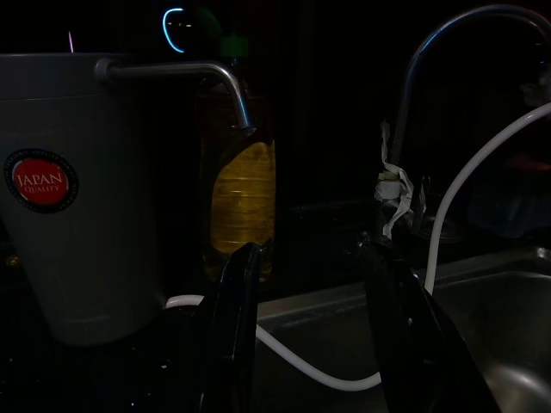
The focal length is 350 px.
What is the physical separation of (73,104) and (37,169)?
52 millimetres

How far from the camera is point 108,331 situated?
30.0 cm

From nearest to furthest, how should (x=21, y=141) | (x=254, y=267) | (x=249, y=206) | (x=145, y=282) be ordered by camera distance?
(x=254, y=267) < (x=21, y=141) < (x=145, y=282) < (x=249, y=206)

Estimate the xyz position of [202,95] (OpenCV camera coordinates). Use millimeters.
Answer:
(-72, -103, 325)

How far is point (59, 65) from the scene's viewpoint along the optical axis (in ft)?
0.724

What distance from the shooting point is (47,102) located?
226 millimetres

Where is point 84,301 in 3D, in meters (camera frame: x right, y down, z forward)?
(-0.160, 0.080, 0.285)

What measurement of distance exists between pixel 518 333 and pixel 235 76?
0.547m

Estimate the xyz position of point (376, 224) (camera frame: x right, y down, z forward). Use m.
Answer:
(0.124, 0.025, 0.442)

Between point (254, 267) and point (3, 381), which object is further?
point (3, 381)

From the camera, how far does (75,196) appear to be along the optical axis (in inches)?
9.85

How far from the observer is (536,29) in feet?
1.147

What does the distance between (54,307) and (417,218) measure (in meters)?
0.377

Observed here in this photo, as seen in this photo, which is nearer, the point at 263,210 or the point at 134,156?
the point at 134,156

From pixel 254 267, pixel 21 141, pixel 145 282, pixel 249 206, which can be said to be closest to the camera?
pixel 254 267

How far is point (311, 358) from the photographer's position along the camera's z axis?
1.317 feet

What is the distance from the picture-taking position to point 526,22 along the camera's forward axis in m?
0.351

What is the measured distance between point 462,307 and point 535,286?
11.1 cm

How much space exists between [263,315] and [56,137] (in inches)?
10.22

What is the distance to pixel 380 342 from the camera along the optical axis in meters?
0.087

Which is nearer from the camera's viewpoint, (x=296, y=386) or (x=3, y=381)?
(x=3, y=381)

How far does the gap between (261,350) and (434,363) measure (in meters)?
0.322

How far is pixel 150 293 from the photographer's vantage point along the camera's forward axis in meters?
0.323
